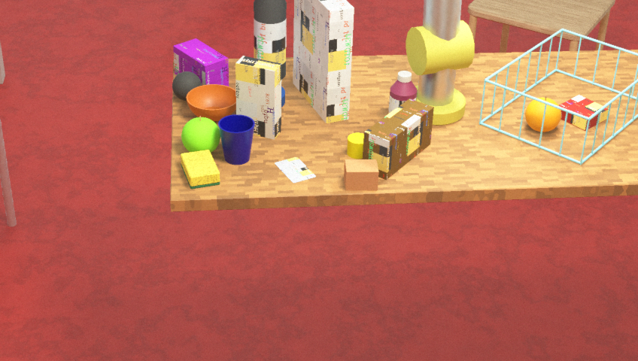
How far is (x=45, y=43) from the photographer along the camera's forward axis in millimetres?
4657

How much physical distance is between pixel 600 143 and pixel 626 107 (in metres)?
0.10

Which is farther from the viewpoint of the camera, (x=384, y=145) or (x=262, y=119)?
(x=262, y=119)

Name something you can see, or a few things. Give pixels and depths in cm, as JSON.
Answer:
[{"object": "box", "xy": [399, 137], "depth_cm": 225.3}, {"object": "cup", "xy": [236, 138], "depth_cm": 225.9}]

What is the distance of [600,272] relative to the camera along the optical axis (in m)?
3.44

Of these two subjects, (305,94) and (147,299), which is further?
(147,299)

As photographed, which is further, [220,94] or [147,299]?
[147,299]

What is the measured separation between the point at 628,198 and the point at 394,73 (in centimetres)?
146.1

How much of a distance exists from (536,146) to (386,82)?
16.56 inches

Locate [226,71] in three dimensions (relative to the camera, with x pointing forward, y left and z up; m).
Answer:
(2.565, 0.214, 0.253)

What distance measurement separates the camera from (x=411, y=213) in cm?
368.0

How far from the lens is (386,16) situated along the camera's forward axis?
16.312 feet

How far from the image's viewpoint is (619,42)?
4.81 m

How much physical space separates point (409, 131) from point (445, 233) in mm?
1351

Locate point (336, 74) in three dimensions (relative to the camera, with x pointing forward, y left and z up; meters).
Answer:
(2.399, -0.038, 0.232)

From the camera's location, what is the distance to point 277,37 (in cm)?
255.8

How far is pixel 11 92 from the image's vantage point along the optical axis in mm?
4297

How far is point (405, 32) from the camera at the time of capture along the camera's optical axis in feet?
15.86
